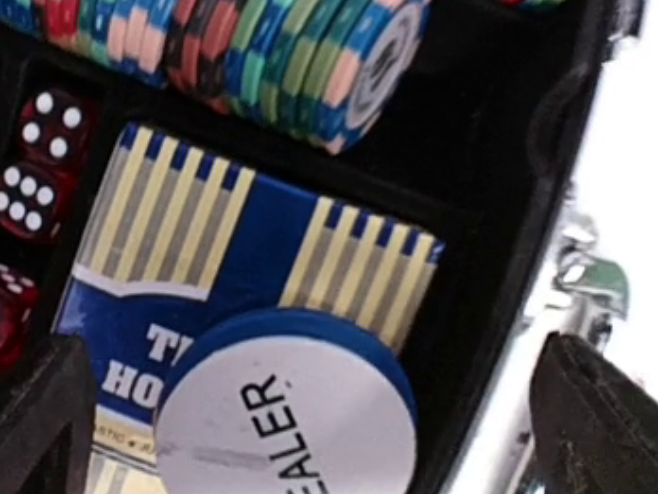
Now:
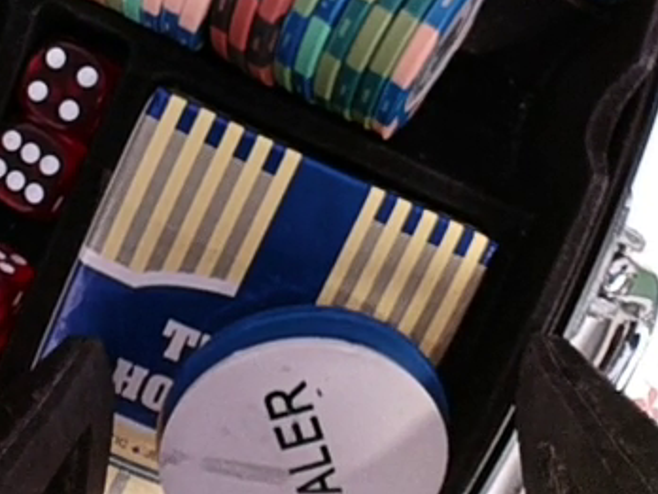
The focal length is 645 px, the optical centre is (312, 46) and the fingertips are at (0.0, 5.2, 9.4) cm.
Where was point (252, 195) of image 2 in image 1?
[214, 211]
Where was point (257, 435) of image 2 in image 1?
[238, 425]
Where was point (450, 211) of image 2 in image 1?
[398, 215]
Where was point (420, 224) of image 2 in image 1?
[367, 228]
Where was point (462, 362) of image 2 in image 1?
[423, 353]
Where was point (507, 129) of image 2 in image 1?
[461, 138]
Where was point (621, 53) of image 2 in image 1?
[557, 60]
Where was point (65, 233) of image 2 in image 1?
[62, 255]
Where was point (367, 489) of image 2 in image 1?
[342, 473]
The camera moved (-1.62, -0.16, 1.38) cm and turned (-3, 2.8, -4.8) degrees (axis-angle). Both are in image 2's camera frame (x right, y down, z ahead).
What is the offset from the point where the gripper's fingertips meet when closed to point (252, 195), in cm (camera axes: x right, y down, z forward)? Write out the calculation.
Same point in image 1: (214, 211)
Lens distortion: small
Without the rotation = (214, 211) rotated by (3, -2.8, 4.8) degrees = (171, 167)
Parallax in x = 171 - 252 = -81 px
Pixels from centre = 171 - 312 = -141 px
Depth = (focal length · move right - pixels from centre · move ahead) / parallax = (645 · (-1.62) - (-141) · 1.38) / (-81) = (-1044.9 - (-194.58)) / (-81) = -850.32 / (-81) = 10.5 cm
Right of the camera = (x - centre x) · depth / focal length = (252 - 312) · 10.5 / 645 = -1.0 cm
Down from the camera = (y - centre y) · depth / focal length = (195 - 46) · 10.5 / 645 = 2.4 cm
From the fingertips = (right, down, depth) - fingertips = (-1.0, 2.4, 10.5) - (0.0, 5.2, 9.4) = (-1.0, -2.8, 1.1) cm
Would closing now pinch that exact spot? no
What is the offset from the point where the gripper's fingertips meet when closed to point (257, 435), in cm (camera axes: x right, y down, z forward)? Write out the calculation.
Same point in image 1: (238, 425)
Lens distortion: too large to triangulate
Depth ≈ 8.7 cm
Right of the camera ≈ -0.8 cm
Down from the camera ≈ 6.0 cm
From the fingertips = (right, down, depth) - fingertips = (-0.8, 6.0, 8.7) - (0.0, 5.2, 9.4) = (-0.8, 0.8, -0.7) cm
Would closing now pinch that exact spot? yes
